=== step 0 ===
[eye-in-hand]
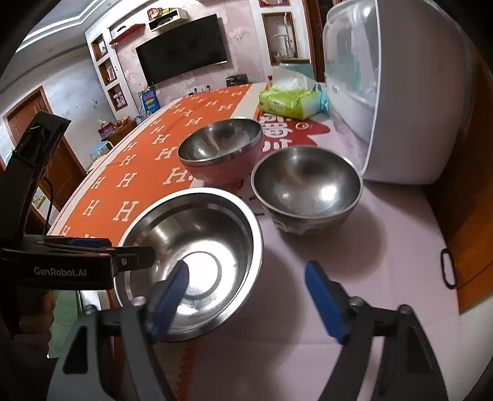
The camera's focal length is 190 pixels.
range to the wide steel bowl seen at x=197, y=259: 19.3 cm
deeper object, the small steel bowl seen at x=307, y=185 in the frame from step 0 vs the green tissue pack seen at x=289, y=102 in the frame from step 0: the green tissue pack
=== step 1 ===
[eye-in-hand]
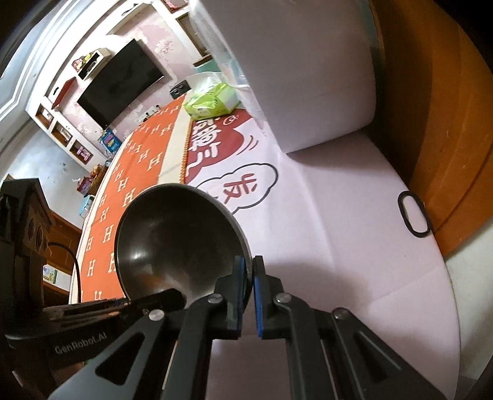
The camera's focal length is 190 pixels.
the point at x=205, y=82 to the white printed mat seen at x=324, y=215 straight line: 41.2 cm
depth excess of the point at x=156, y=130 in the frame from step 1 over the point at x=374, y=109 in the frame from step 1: 41.8 cm
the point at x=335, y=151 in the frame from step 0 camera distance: 28.6 cm
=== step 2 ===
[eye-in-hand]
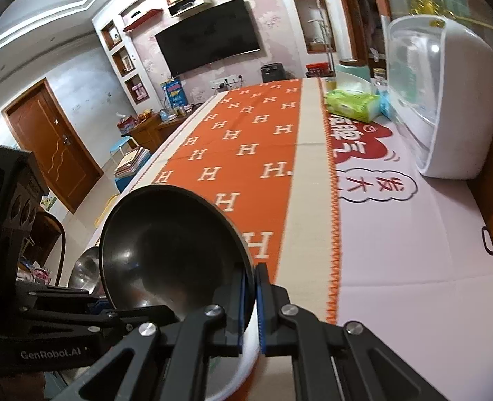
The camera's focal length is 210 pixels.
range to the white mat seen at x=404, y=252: 21.8 cm
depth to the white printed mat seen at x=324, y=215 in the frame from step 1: 18.1 cm
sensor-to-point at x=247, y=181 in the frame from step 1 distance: 25.1 cm
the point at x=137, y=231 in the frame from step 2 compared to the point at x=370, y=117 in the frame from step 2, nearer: the point at x=137, y=231 in the frame from step 2
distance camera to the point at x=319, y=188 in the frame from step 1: 19.8 cm
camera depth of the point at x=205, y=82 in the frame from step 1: 36.9 cm
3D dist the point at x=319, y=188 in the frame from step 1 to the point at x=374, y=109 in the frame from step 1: 12.5 cm
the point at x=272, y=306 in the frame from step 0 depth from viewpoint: 15.1 cm
